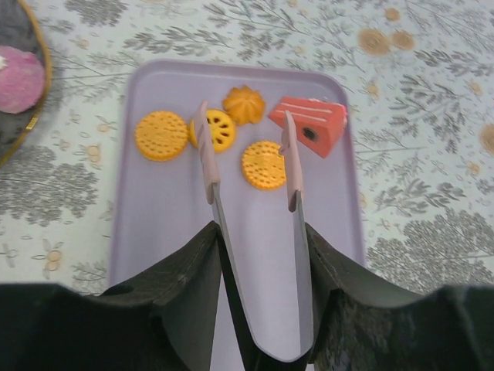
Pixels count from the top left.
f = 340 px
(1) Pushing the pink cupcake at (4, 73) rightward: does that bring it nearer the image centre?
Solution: yes
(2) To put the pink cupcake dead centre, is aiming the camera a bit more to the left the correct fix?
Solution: yes
